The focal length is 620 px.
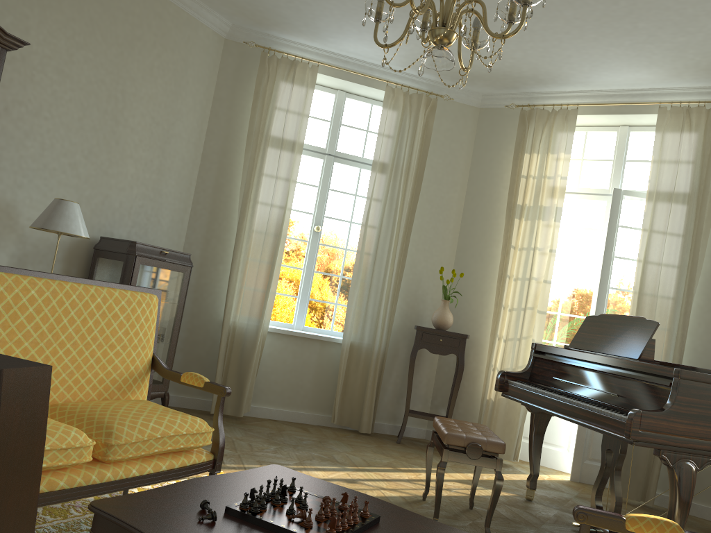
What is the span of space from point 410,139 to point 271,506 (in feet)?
15.5

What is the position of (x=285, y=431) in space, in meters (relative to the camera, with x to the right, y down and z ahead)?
(-0.62, 1.46, 5.45)

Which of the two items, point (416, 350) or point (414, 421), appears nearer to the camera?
point (416, 350)

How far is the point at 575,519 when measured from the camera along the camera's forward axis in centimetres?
183

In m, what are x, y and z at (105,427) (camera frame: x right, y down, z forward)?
(-0.96, 0.62, 2.37)

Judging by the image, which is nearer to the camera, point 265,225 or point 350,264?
point 265,225

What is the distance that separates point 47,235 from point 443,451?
325cm

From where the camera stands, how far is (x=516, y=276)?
5833mm

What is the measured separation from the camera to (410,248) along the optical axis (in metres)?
6.28

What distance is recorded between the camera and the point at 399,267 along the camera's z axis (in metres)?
6.11

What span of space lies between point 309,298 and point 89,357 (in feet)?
11.8

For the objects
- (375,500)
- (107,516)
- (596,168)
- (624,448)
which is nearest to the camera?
(107,516)

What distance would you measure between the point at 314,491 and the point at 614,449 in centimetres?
255

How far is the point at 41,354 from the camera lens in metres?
2.57

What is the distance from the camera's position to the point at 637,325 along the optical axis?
3.85m

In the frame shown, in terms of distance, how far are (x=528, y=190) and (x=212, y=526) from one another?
493 cm

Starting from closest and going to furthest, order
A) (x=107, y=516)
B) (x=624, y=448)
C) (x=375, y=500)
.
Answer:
(x=107, y=516) → (x=375, y=500) → (x=624, y=448)

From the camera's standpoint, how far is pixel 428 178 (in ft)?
20.8

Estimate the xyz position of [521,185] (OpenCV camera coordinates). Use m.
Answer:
(1.61, -0.79, 5.98)

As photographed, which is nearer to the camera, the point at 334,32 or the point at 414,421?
the point at 334,32

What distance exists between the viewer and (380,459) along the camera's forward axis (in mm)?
5017

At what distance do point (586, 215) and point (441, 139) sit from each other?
1639 millimetres

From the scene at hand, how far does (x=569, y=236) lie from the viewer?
6.15 metres
